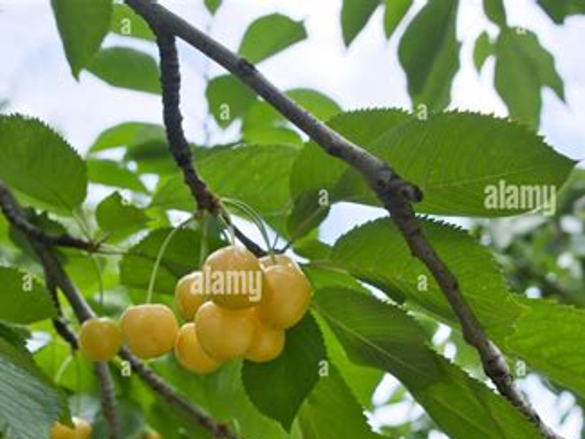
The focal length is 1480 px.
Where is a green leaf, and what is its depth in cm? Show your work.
Location: (437, 165)
Endpoints: (297, 161), (571, 168)
Size in the image = sqrt((571 - 297)**2 + (168 - 161)**2) = 274 px
Actual size ~ 9.2 cm
Depth = focal length * actual size / size in the image = 1480 * 9.2 / 274 = 49.7 cm
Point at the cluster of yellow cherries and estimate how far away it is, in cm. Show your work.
Location: (212, 315)
Endpoints: (82, 351), (309, 288)
Size in the image = sqrt((309 - 82)**2 + (351 - 288)**2) = 236 px
Actual size ~ 8.0 cm
Depth = focal length * actual size / size in the image = 1480 * 8.0 / 236 = 50.2 cm
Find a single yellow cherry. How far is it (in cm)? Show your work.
Location: (284, 297)
Endpoints: (278, 327), (289, 266)
Size in the image = sqrt((289 - 278)**2 + (327 - 266)**2) = 62 px
Actual size ~ 2.1 cm
Depth = focal length * actual size / size in the image = 1480 * 2.1 / 62 = 50.1 cm
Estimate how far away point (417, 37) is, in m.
0.72
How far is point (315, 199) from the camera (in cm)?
53.9
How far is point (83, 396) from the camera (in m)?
0.76
